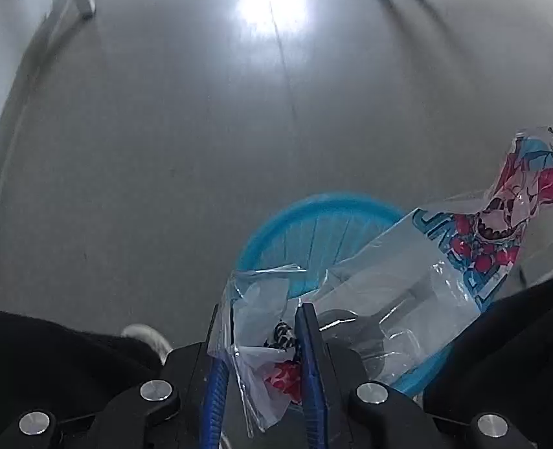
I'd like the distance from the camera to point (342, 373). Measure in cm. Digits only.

9

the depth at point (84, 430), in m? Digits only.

0.07

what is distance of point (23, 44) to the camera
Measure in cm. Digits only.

90

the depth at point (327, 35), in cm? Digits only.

104

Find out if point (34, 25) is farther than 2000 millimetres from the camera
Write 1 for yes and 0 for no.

0

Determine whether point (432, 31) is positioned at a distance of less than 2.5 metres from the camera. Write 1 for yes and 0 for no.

1

